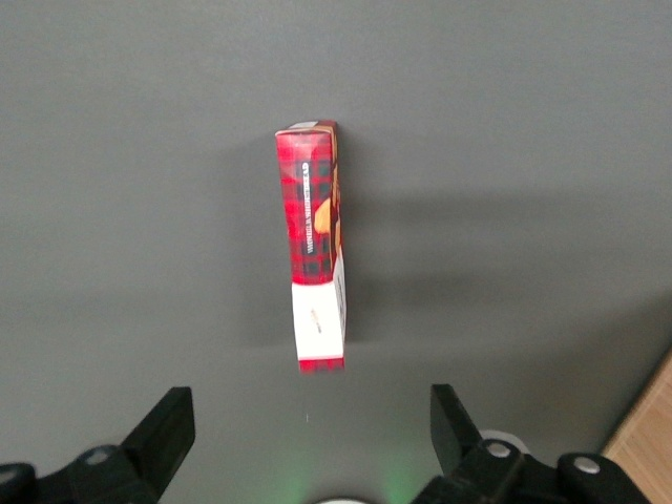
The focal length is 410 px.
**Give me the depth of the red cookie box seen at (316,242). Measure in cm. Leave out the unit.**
31.5

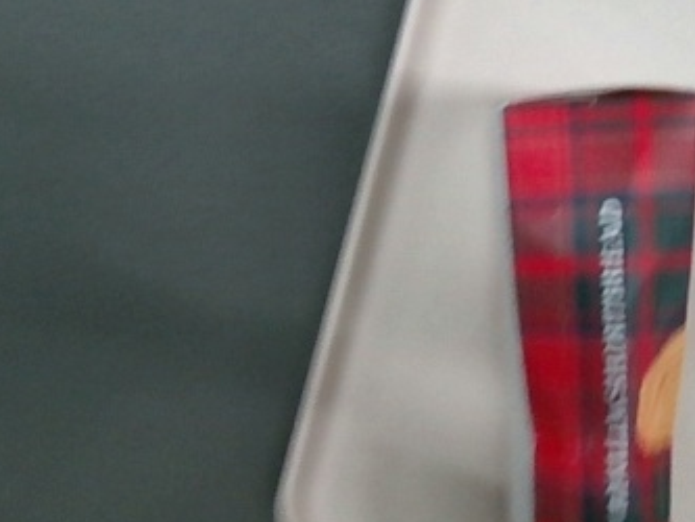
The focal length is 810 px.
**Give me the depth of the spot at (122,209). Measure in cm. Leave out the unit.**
29.3

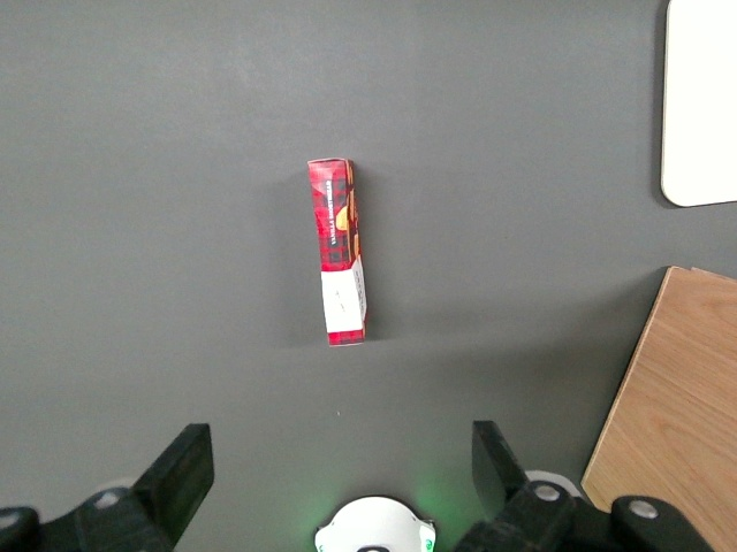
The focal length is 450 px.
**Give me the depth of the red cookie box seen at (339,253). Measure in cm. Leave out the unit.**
49.4

